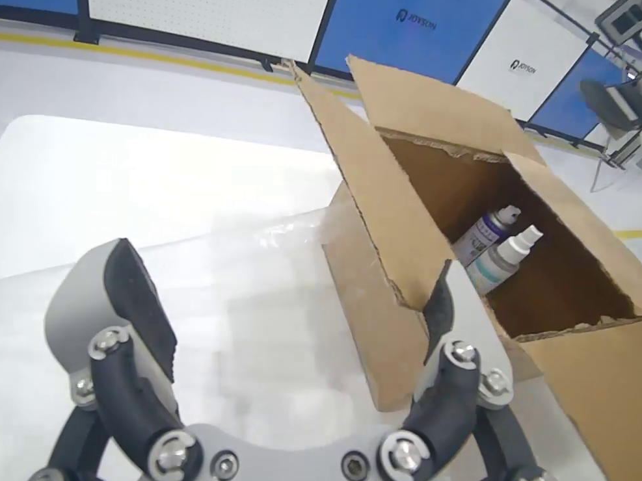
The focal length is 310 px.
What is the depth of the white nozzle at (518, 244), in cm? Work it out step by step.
True span ≈ 4.5 cm
Endpoints: (504, 259), (535, 227)
Apparent span = √((535 - 504)² + (259 - 227)²) = 45 px
Distance from the camera = focal length × true span / apparent span = 310 × 4.5 / 45 = 31.0 cm
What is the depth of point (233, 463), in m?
0.063
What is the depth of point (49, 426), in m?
0.216
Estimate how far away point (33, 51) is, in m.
1.607
